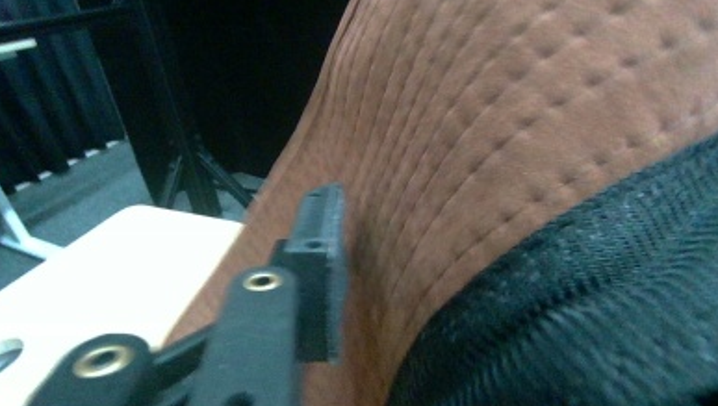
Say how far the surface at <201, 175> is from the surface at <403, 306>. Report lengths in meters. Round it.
1.5

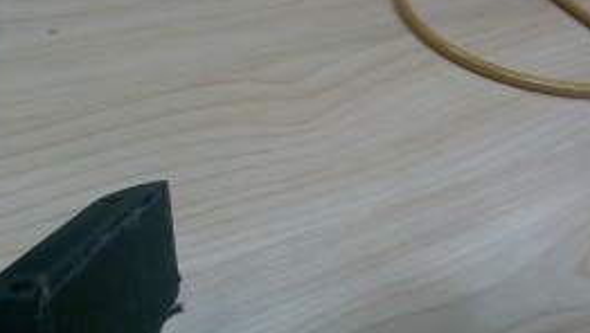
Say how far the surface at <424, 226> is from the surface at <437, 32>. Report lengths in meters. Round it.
0.1

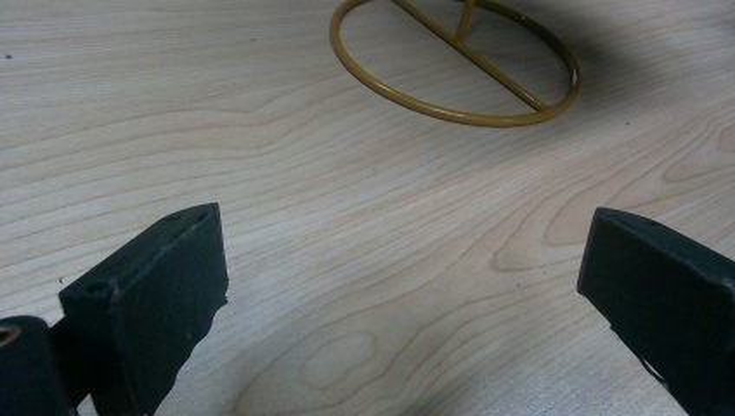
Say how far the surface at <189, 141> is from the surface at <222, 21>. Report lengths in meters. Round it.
0.1

